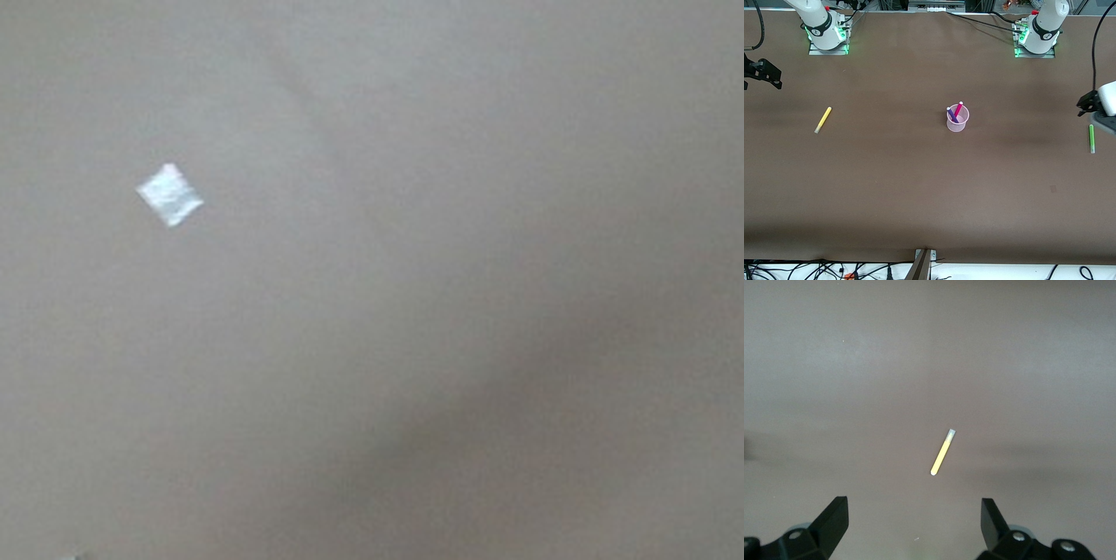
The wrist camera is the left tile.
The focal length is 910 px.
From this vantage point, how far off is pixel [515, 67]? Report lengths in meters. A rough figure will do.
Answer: Around 0.53 m.
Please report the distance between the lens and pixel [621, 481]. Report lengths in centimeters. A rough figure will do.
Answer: Around 56 cm.
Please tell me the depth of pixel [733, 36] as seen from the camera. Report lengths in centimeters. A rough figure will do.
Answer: Around 53 cm.
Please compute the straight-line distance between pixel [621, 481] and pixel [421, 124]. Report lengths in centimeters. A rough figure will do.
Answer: Around 25 cm.
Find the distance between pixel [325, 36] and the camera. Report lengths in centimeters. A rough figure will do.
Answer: Around 53 cm.
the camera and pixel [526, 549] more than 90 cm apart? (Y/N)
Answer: N.
